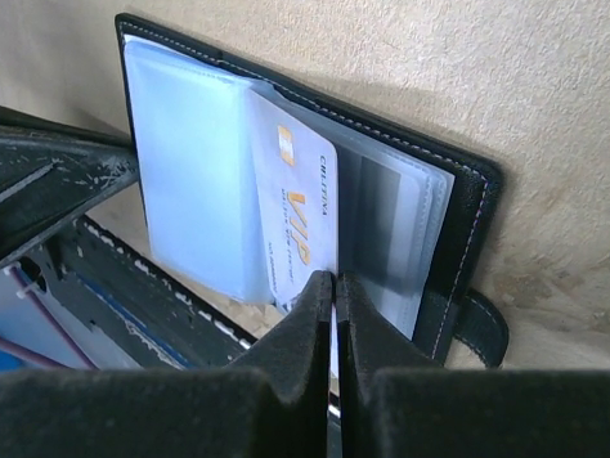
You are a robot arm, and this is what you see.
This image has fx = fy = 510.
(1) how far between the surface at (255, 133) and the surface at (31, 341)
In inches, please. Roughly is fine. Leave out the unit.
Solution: 23
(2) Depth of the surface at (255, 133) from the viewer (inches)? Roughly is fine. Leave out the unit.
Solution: 7
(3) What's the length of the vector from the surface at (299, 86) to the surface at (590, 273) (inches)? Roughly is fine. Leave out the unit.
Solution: 4
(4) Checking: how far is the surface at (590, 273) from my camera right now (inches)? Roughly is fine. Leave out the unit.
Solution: 5
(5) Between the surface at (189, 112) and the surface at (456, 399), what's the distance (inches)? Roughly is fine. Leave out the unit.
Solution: 6
